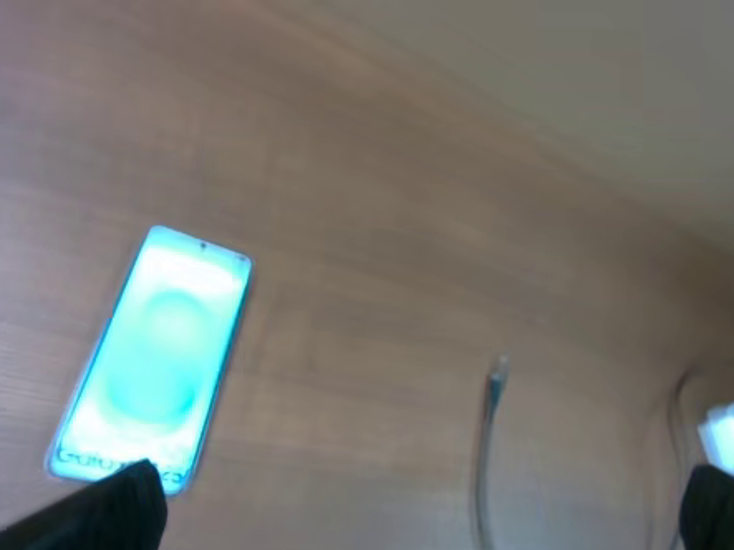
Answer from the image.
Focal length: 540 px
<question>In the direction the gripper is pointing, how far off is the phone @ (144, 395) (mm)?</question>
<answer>180 millimeters.</answer>
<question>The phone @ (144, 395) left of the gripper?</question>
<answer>Yep.</answer>
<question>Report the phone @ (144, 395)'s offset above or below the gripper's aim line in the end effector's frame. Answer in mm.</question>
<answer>112 millimeters down.</answer>
